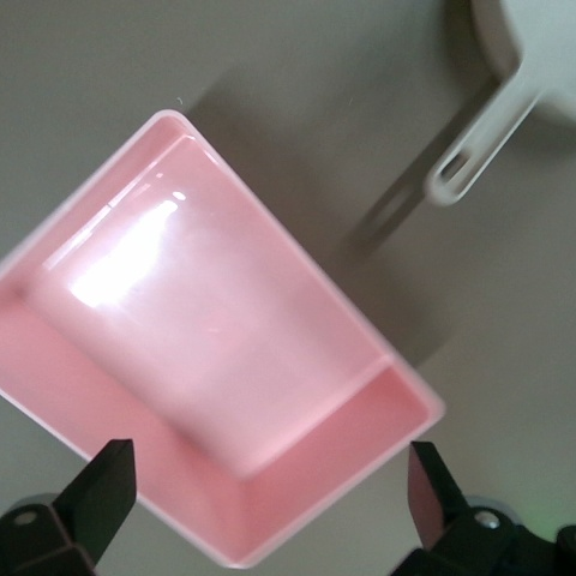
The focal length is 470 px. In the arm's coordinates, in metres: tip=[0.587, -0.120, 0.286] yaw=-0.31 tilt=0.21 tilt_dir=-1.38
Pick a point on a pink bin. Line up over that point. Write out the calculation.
Pink bin: at (160, 317)
Going straight down, the gripper lands at: (259, 277)
Error right in the image ≈ -0.095 m
Error up in the image ≈ -0.035 m
Image right, in the arm's axes = (cos(yaw), sin(yaw)) = (cos(-0.31), sin(-0.31)) = (0.952, -0.305)
Image up, in the arm's axes = (-sin(yaw), cos(yaw)) = (0.305, 0.952)
Move = error right × image right + error up × image up = -0.095 × (0.952, -0.305) + (-0.035) × (0.305, 0.952) = (-0.101, -0.004) m
New position = tip + move = (0.587, -0.120) + (-0.101, -0.004) = (0.486, -0.124) m
Distance to move = √((-0.101)² + (-0.004)²) = 0.101 m
Lined up already (within 0.02 m)? 0.101 ≥ 0.02, so no
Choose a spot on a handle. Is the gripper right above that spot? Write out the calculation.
Handle: at (478, 144)
Going straight down, the gripper lands at: (259, 277)
Error right in the image ≈ 0.174 m
Error up in the image ≈ 0.116 m
Image right, in the arm's axes = (cos(yaw), sin(yaw)) = (cos(-0.31), sin(-0.31)) = (0.952, -0.305)
Image up, in the arm's axes = (-sin(yaw), cos(yaw)) = (0.305, 0.952)
Move = error right × image right + error up × image up = 0.174 × (0.952, -0.305) + 0.116 × (0.305, 0.952) = (0.201, 0.057) m
New position = tip + move = (0.587, -0.120) + (0.201, 0.057) = (0.788, -0.063) m
Distance to move = √(0.201² + 0.057²) = 0.209 m
Lined up (within 0.02 m)? 0.209 ≥ 0.02, so no
